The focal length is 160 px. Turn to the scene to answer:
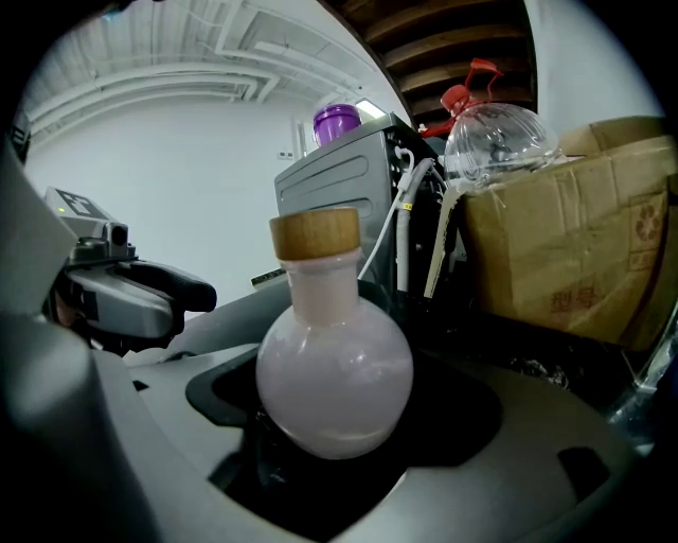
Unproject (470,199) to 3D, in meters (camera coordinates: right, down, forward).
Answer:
(0.140, -0.072, 0.136)

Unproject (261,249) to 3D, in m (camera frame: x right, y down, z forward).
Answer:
(-0.967, -0.213, 1.822)

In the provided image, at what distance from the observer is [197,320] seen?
0.603 feet

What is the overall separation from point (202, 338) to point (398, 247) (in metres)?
0.367

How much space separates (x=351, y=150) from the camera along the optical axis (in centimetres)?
31.6

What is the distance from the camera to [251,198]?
5.362 ft

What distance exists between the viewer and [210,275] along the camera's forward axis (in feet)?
4.698

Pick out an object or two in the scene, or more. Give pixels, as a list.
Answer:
- large clear plastic jug (494, 132)

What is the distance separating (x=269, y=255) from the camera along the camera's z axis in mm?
1913

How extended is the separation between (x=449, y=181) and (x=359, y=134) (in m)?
0.213

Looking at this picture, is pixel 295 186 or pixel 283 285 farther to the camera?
pixel 295 186

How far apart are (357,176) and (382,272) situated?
22.8 cm

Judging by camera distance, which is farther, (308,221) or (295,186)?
(295,186)

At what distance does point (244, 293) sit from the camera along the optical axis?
173.3 centimetres

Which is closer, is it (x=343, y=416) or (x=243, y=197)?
(x=343, y=416)

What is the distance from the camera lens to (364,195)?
13.24 inches

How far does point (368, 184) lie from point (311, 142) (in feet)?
8.132

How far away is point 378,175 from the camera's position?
29.6 cm
